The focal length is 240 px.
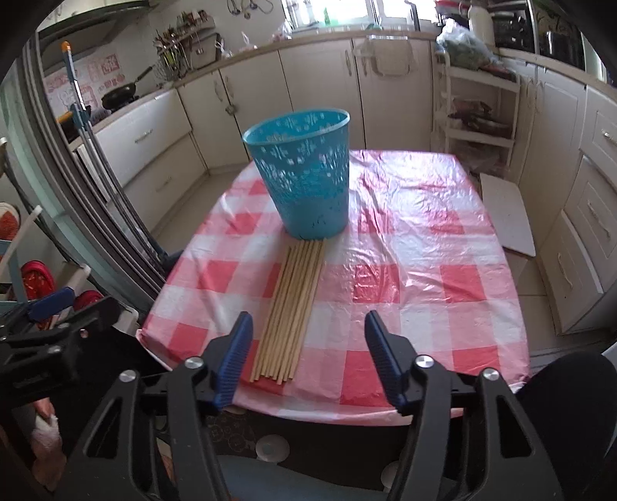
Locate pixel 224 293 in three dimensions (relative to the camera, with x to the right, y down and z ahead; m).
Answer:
(-0.115, 0.048, 0.308)

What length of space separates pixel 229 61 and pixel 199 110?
36.9cm

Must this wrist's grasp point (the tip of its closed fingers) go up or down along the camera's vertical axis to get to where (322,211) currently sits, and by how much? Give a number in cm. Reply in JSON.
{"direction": "up", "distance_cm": 9.0}

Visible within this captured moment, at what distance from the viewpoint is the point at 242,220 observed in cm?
41.2

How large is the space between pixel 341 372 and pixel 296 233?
189mm

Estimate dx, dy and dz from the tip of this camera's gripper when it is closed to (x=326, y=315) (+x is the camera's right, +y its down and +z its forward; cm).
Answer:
(1.9, 2.6, 12.4)

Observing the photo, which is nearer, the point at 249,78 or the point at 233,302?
the point at 233,302

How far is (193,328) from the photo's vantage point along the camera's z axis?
0.903 ft

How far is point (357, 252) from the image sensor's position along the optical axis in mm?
307

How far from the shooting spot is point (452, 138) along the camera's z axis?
77.2 centimetres

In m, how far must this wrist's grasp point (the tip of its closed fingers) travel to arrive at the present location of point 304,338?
0.121

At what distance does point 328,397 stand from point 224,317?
16.3cm

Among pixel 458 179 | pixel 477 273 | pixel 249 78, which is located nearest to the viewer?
pixel 477 273

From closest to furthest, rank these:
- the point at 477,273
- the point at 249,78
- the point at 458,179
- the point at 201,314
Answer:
the point at 477,273
the point at 201,314
the point at 458,179
the point at 249,78

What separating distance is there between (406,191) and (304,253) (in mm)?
206

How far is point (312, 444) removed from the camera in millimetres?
467

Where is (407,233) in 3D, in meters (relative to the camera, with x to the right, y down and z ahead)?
(0.136, -0.033, 0.307)

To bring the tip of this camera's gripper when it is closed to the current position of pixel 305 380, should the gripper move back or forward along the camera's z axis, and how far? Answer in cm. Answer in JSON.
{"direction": "forward", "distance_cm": 7.7}

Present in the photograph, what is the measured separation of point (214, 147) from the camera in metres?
1.354

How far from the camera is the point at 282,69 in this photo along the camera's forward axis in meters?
0.908

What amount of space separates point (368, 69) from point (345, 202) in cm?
99.8

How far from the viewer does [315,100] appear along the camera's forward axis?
1.015 metres

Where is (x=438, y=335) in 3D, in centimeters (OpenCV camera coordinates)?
(12.8, 7.7, 20.2)

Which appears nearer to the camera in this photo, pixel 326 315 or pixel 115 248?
pixel 326 315

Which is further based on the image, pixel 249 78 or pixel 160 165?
pixel 160 165

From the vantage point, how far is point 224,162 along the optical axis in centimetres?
144.3

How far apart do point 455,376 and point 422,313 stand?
0.555 feet
